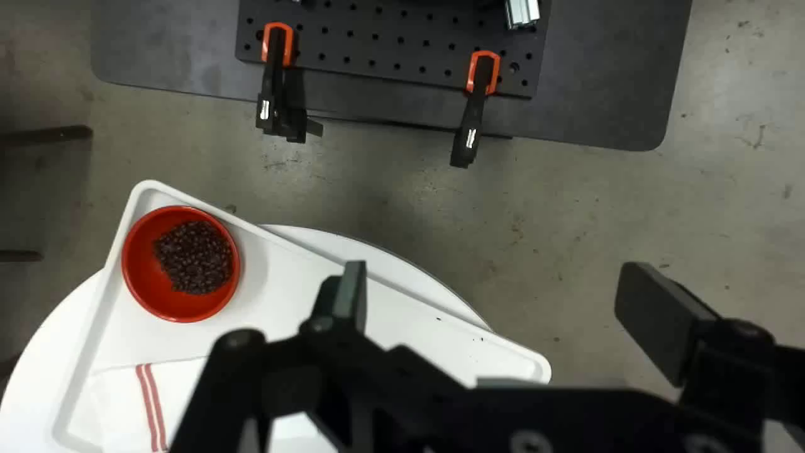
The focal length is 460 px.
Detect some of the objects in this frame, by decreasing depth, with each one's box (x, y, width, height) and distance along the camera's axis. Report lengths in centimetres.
white striped towel: [86, 358, 233, 95], 71.6 cm
white tray: [52, 181, 499, 272], 68.2 cm
red bowl: [121, 206, 119, 117], 66.3 cm
black perforated metal plate: [236, 0, 314, 98], 48.3 cm
black orange clamp: [256, 22, 67, 121], 46.2 cm

